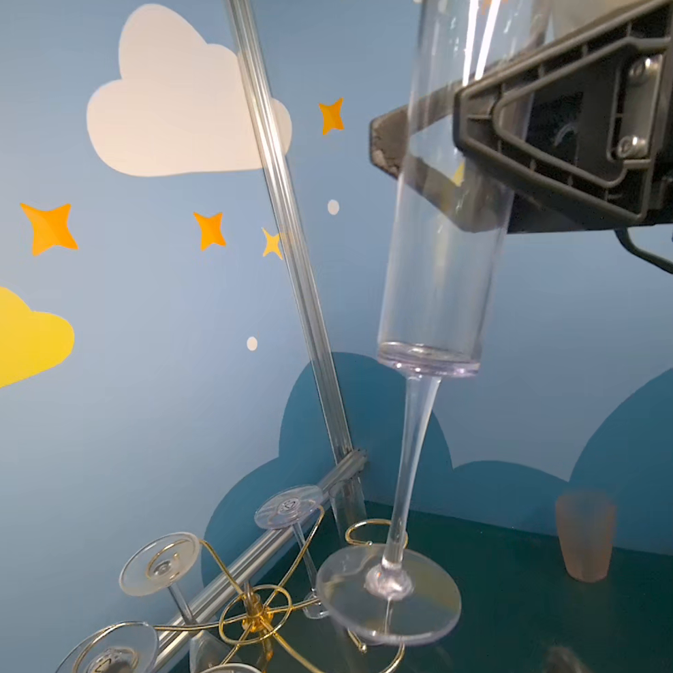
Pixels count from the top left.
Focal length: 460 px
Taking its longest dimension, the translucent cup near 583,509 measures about 12.8 centimeters.
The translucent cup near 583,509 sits 67.7 centimeters from the camera.
